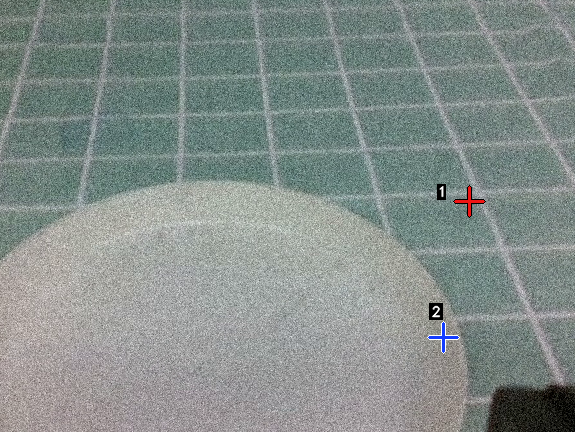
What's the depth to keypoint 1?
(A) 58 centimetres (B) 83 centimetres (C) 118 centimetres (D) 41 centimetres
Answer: (D) 41 centimetres
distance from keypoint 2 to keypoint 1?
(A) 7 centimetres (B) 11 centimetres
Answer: (B) 11 centimetres
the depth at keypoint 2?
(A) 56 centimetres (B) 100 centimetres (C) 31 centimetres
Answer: (C) 31 centimetres
